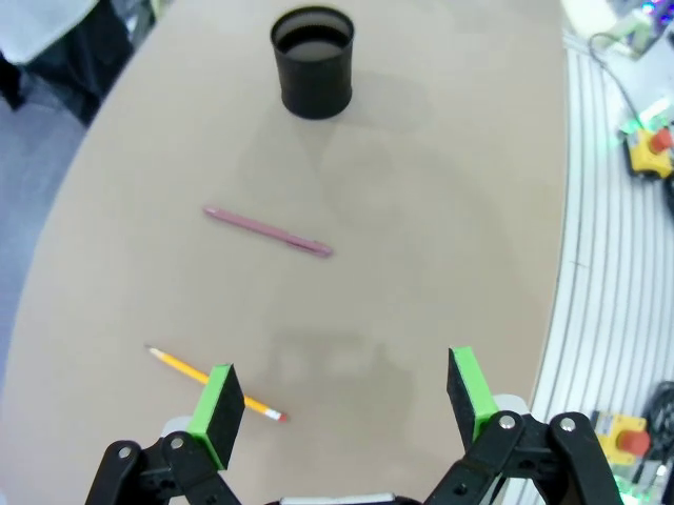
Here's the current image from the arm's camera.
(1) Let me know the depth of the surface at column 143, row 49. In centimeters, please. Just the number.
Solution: 44.2
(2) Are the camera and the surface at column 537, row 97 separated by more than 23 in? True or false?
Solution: false
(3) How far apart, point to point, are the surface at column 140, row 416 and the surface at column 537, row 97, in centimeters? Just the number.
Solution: 60.5
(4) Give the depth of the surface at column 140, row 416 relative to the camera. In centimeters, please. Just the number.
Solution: 34.0
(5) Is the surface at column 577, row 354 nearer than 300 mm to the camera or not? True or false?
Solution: false
